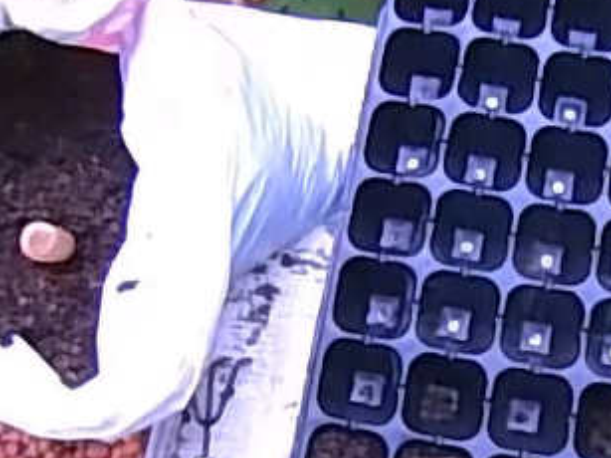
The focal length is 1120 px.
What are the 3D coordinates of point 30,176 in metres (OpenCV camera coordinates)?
(-0.160, -0.031, 0.680)

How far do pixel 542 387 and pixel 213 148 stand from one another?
24.2 cm

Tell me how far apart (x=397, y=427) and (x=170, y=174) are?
0.652ft

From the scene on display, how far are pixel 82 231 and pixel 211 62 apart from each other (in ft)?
0.40

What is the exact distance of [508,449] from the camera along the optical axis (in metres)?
0.66

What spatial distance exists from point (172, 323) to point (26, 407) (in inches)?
3.29

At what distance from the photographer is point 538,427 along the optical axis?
69.6cm

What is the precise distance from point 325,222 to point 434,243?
73 mm

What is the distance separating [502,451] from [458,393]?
6.1 centimetres

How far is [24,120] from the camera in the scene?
0.70m

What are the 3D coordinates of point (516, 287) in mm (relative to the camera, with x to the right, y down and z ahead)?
(130, 36, 680)

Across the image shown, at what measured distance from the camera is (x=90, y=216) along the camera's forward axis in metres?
0.66

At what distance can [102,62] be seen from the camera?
2.372 ft

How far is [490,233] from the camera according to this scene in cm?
72.7

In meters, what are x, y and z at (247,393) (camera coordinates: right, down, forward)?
(-0.036, 0.104, 0.717)

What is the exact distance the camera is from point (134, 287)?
2.042 feet

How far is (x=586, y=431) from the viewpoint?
0.69m

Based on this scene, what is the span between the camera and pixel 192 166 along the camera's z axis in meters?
0.62
